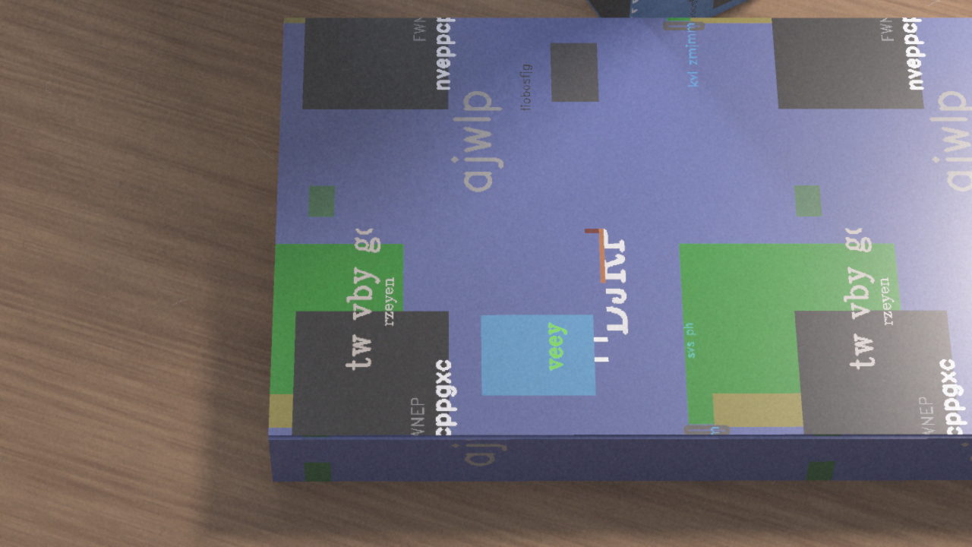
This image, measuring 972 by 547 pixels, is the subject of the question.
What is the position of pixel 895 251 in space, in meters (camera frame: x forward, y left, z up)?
(0.943, -0.131, 0.007)

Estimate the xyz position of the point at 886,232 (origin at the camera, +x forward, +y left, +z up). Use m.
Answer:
(0.947, -0.129, 0.013)

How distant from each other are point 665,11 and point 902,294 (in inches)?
5.57

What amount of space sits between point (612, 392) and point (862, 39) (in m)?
0.164

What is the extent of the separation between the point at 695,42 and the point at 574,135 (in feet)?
0.186

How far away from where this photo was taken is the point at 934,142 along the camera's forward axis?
0.967m

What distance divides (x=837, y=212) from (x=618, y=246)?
0.238 ft

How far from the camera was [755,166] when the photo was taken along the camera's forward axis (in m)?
0.961

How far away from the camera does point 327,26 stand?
3.250 feet

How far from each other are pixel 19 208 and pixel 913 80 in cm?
30.1

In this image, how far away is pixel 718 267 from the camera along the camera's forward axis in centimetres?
93.9

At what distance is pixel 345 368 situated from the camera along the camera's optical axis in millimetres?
917

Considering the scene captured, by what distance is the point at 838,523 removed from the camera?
0.919m

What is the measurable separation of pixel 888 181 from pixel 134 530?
0.268 metres

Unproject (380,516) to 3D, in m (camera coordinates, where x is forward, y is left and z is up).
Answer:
(0.919, 0.033, -0.076)

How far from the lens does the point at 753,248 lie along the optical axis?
94.3cm

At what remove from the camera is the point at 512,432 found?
90.5 cm

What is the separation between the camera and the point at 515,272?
0.937 m
